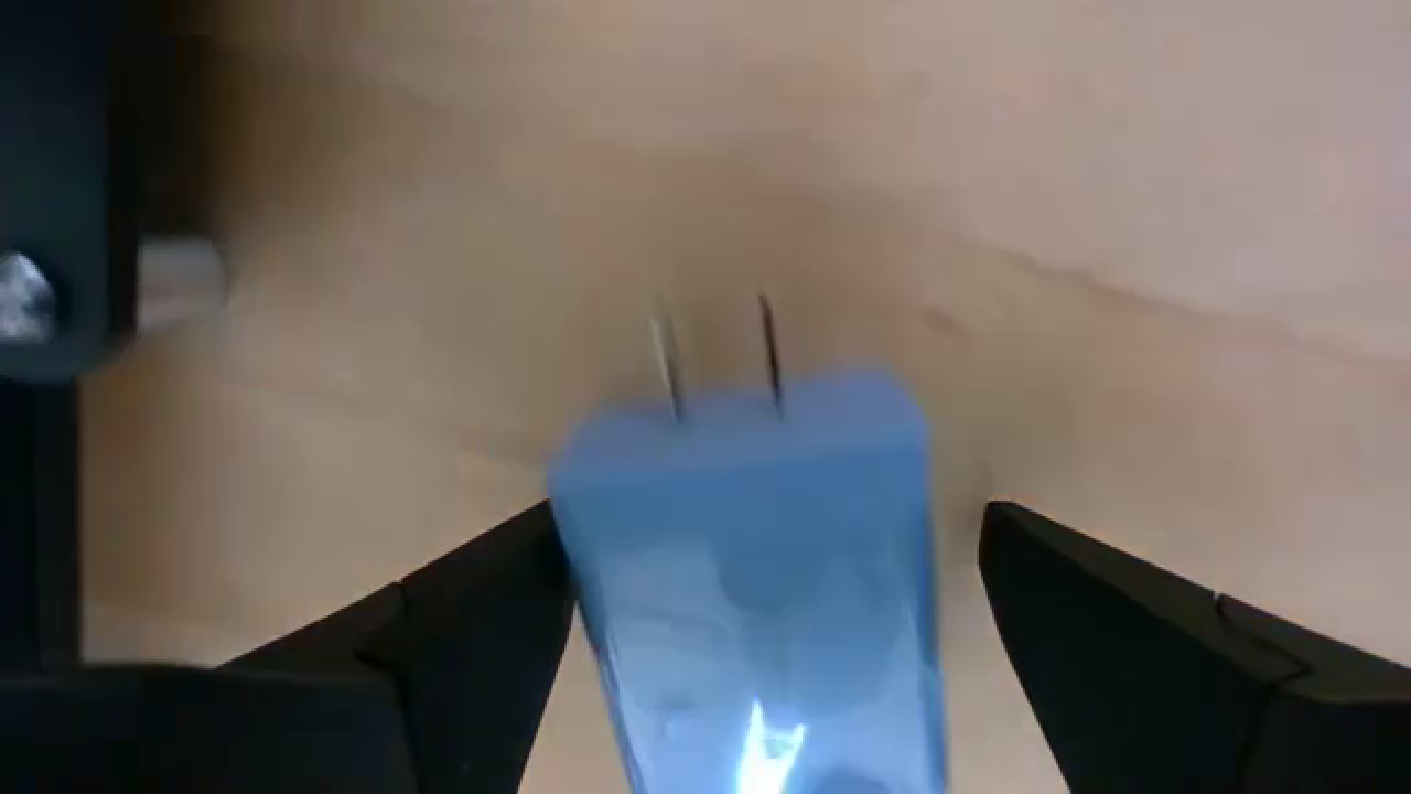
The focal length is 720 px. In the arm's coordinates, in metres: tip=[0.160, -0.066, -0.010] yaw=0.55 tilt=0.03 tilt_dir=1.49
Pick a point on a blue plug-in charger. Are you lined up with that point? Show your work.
Blue plug-in charger: pixel (750, 576)
Where the gripper would land: (778, 528)
Offset right in the picture ~ -0.007 m
Offset up in the picture ~ 0.006 m, ignoring height (the point only appears below the landing spot because of the viewpoint)
Picture right, in the arm's axes = (cos(yaw), sin(yaw)) = (cos(0.55), sin(0.55)) = (0.853, 0.523)
Picture up, in the arm's axes = (-sin(yaw), cos(yaw)) = (-0.523, 0.853)
Move = offset right * picture right + offset up * picture up = -0.007 * (0.853, 0.523) + 0.006 * (-0.523, 0.853) = (-0.009, 0.001) m
New position = tip + move = (0.160, -0.066) + (-0.009, 0.001) = (0.151, -0.065) m
Distance to move = sqrt((-0.009)**2 + 0.001**2) = 0.009 m
Lined up (within 0.02 m)? 0.009 < 0.02, so yes
